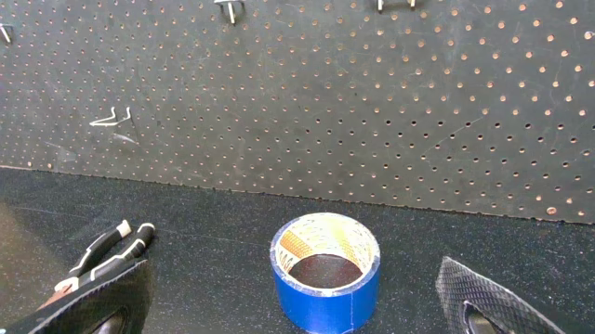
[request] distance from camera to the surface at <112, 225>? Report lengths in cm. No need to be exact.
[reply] 39 cm
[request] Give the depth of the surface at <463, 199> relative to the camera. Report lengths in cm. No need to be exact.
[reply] 34 cm
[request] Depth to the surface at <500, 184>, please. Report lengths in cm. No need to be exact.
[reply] 33 cm
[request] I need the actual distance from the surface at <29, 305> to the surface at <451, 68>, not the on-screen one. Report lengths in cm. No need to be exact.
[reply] 47 cm
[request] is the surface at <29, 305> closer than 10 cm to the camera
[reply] no
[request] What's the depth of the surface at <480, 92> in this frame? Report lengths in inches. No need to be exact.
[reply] 12 in
